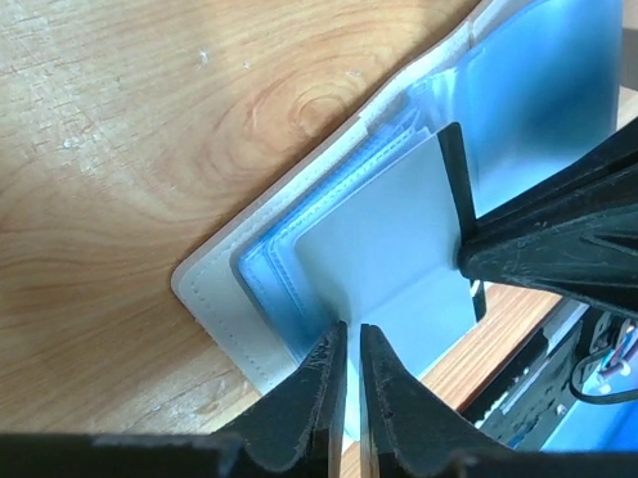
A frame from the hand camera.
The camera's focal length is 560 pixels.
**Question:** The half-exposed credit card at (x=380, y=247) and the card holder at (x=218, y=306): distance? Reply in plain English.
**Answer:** roughly 4.6 cm

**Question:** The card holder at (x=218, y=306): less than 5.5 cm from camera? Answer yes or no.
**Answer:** no

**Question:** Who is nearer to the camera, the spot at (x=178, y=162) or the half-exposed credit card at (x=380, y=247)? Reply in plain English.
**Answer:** Closer: the spot at (x=178, y=162)

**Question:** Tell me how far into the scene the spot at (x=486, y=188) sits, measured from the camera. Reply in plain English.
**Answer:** 17.5 cm from the camera.

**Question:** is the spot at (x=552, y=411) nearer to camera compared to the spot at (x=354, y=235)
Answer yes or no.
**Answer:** no

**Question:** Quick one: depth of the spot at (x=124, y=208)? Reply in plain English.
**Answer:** About 10.4 cm.

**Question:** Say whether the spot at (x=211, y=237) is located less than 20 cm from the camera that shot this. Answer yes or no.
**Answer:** yes

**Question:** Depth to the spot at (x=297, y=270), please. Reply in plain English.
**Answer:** Roughly 13.1 cm.

